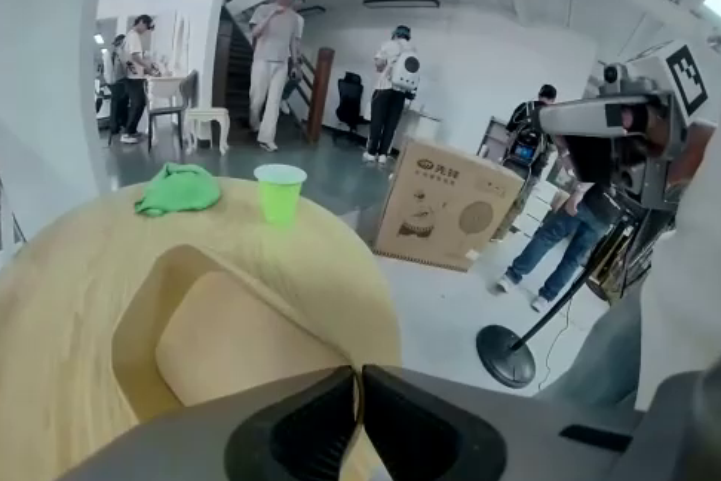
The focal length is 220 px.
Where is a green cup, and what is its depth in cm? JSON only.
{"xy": [279, 193], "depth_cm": 30.6}
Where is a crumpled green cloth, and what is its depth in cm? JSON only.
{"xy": [178, 189], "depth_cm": 32.2}
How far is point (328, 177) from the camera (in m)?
1.95
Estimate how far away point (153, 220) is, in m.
0.29
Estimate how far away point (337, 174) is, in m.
2.06
